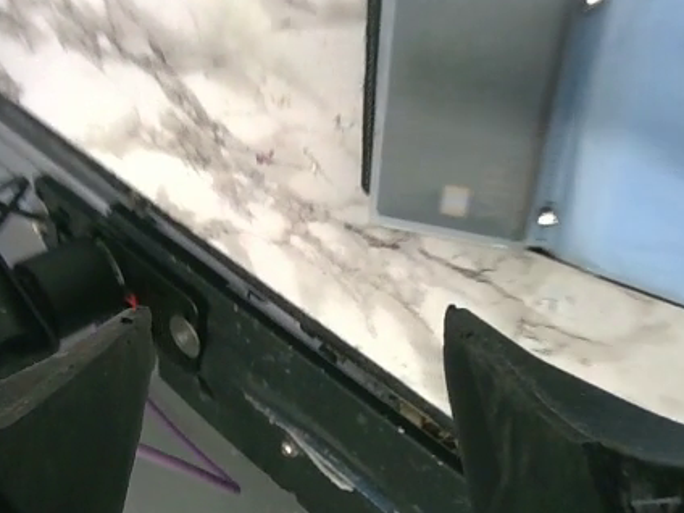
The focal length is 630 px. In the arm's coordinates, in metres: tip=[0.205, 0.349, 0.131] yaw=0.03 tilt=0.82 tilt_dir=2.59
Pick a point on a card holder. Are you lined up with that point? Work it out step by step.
Card holder: pixel (615, 113)
Where the gripper would land if it went straight down: (500, 198)
Gap right in the picture: about 0.028 m
Gap up in the picture: about 0.030 m
Picture right, in the arm's axes = (cos(yaw), sin(yaw)) = (cos(0.03), sin(0.03)) = (1.000, 0.030)
Picture up, in the arm's axes = (-sin(yaw), cos(yaw)) = (-0.030, 1.000)
Move = gap right * picture right + gap up * picture up = 0.028 * (1.000, 0.030) + 0.030 * (-0.030, 1.000) = (0.027, 0.031) m
Target = tip + move = (0.205, 0.349) + (0.027, 0.031) = (0.232, 0.380) m
Length of the move = sqrt(0.027^2 + 0.031^2) = 0.041 m
Lined up (within 0.02 m)? 0.041 >= 0.02, so no
